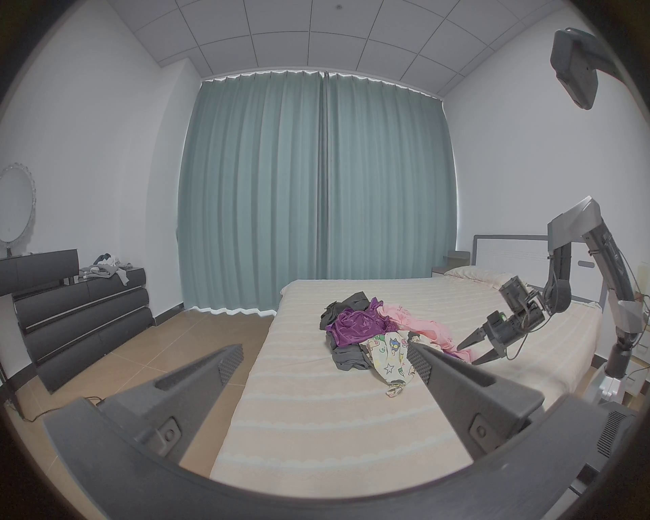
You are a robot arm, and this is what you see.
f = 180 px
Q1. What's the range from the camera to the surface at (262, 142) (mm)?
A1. approximately 1563 mm

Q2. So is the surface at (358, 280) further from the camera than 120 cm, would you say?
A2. yes

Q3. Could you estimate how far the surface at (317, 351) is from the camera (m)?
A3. approximately 0.508 m

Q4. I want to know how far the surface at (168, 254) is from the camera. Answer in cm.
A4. approximately 142.9 cm

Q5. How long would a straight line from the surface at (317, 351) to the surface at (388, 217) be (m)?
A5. approximately 1.643 m

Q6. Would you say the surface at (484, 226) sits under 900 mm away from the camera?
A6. no

